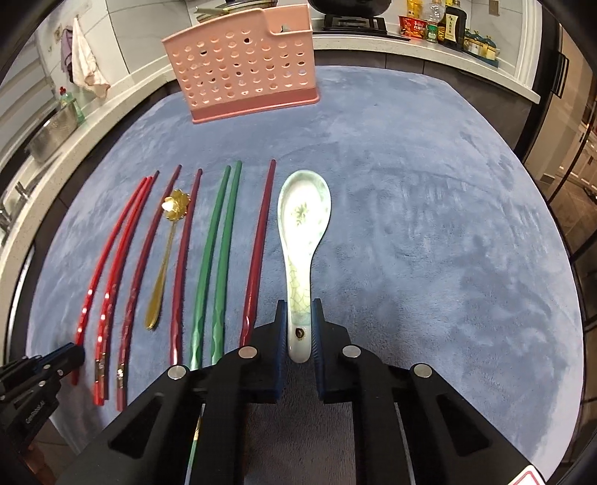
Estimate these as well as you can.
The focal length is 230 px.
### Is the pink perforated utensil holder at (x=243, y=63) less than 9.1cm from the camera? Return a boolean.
False

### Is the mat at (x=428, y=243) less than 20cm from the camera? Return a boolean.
True

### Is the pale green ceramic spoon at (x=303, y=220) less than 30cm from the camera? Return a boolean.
True

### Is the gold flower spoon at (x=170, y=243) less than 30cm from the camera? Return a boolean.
True

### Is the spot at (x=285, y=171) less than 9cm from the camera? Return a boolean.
False

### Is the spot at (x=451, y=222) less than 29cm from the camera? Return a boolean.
True

